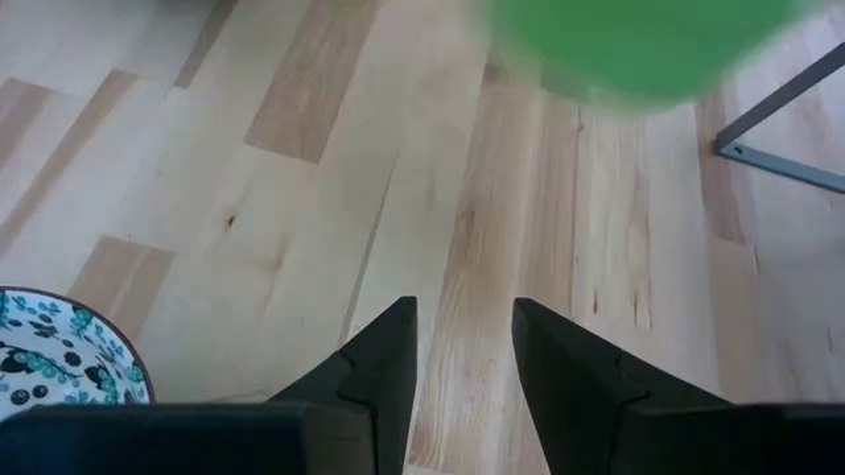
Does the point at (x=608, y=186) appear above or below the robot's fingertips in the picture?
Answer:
In the picture, the point at (x=608, y=186) is above the robot's fingertips.
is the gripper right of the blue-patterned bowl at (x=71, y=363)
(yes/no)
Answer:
Yes.
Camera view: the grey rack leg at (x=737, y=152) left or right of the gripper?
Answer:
With respect to the fingers, the grey rack leg at (x=737, y=152) is located on the right.
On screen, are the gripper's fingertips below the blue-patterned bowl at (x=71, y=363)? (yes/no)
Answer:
No.
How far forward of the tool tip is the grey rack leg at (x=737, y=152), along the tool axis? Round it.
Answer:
The forward offset of the grey rack leg at (x=737, y=152) from the gripper's fingertips along the gripper's axis is 24 centimetres.
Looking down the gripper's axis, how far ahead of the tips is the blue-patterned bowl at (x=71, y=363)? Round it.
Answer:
To be level with the blue-patterned bowl at (x=71, y=363), the gripper must still advance 5 centimetres.
